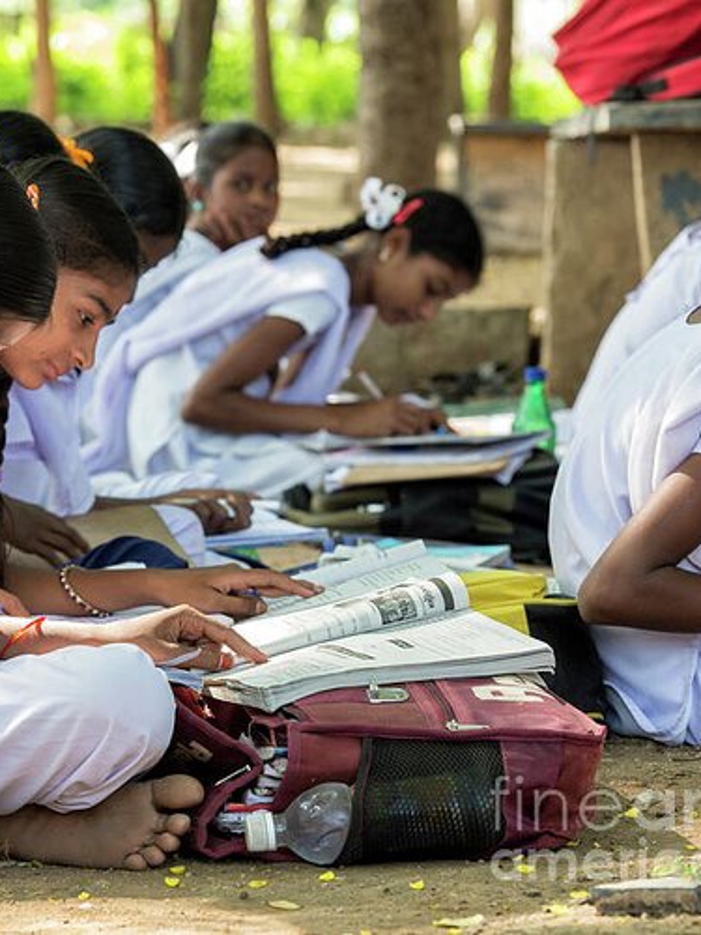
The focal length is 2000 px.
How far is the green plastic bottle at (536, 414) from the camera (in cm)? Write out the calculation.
Opposite edges: (539, 366), (539, 448)
Actual size ≈ 26.2 cm
Apparent size = 448 - 366 = 82 px
Distance from the camera = focal length × actual size / apparent size = 2000 × 26.2 / 82 = 639.0 cm
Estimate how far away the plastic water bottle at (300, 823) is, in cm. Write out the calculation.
Opposite edges: (242, 824), (351, 824)
Actual size ≈ 16.6 cm
Apparent size = 351 - 242 = 109 px
Distance from the camera = focal length × actual size / apparent size = 2000 × 16.6 / 109 = 304.6 cm
